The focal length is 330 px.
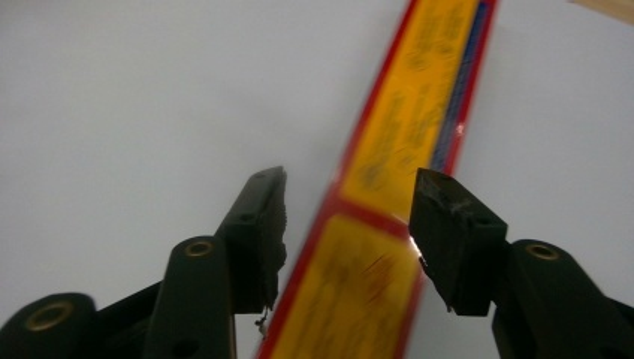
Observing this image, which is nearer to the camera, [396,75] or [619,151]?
[396,75]

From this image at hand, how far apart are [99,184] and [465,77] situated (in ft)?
0.748

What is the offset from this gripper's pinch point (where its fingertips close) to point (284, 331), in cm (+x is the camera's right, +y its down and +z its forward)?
(-2.1, 5.2, 1.2)

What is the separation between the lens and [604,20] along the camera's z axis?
274 millimetres

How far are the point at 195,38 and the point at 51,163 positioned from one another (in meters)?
0.135

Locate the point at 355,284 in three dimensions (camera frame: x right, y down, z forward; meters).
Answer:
(0.016, 0.043, 0.131)

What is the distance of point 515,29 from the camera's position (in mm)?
267

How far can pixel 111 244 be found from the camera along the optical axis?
189mm

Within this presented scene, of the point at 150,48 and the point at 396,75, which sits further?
the point at 150,48

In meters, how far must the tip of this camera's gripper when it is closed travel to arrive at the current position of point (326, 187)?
0.095

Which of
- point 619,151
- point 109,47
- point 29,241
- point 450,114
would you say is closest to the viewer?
point 450,114

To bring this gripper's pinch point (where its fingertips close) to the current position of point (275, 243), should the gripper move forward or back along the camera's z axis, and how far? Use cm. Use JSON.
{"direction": "back", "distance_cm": 2.1}

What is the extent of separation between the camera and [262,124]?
0.225 m

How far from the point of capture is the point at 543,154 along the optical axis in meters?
0.220

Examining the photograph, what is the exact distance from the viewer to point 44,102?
0.228 m

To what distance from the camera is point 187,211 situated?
199 mm

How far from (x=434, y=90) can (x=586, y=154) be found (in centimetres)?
13.6

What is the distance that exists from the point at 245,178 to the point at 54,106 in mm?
150

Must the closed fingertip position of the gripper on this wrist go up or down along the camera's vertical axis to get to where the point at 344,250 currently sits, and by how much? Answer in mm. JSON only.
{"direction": "down", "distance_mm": 23}

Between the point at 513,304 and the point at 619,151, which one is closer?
the point at 513,304

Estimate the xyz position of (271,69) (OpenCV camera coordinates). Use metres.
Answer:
(-0.034, -0.082, 0.244)

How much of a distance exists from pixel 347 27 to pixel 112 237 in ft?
0.743

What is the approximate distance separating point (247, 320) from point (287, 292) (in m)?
0.059

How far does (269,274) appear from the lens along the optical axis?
3.30 inches

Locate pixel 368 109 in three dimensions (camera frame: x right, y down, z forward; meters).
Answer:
(0.027, -0.035, 0.166)

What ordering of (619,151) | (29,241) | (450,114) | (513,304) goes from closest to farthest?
(513,304) → (450,114) → (29,241) → (619,151)

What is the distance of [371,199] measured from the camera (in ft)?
0.478
